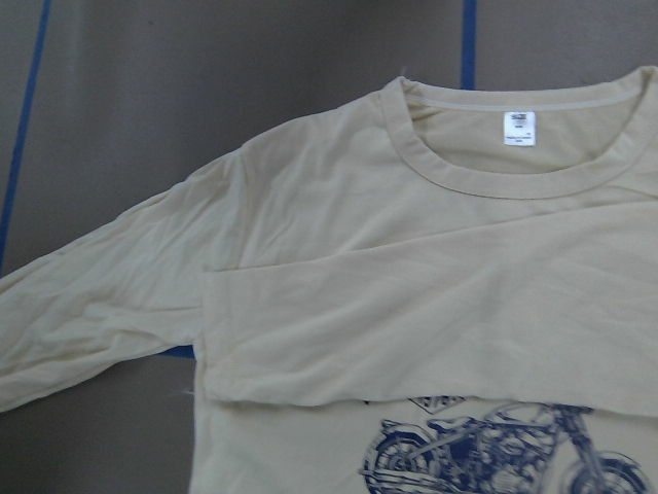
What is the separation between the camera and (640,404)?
283mm

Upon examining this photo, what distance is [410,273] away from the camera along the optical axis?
13.09 inches

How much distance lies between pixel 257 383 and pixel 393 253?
0.439 feet

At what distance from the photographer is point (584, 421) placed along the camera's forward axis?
294 millimetres

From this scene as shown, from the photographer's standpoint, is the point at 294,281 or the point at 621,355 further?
the point at 294,281

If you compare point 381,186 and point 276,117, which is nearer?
point 381,186

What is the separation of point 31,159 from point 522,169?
42.0 cm

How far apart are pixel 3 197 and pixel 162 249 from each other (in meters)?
0.18

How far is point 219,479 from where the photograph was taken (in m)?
0.34

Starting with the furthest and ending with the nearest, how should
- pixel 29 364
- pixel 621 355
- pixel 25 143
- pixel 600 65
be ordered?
pixel 25 143
pixel 29 364
pixel 600 65
pixel 621 355

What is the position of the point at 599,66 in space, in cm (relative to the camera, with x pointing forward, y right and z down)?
(33.2, 18.9, -12.5)

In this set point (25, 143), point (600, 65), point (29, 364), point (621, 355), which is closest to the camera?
point (621, 355)

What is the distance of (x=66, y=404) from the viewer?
38.1cm

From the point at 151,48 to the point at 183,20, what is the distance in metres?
0.04

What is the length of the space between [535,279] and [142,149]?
0.33m

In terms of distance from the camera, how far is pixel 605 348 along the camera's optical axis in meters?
0.29

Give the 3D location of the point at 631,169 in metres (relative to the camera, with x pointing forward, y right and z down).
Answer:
(0.314, 0.200, -0.050)

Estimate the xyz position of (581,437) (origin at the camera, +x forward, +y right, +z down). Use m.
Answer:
(0.293, 0.155, 0.119)

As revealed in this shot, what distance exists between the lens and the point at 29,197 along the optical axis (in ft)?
1.40

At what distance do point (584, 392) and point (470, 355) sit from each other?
2.76 inches

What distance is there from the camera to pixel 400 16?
1.226ft

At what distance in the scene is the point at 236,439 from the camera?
13.46 inches

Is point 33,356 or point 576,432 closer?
point 576,432
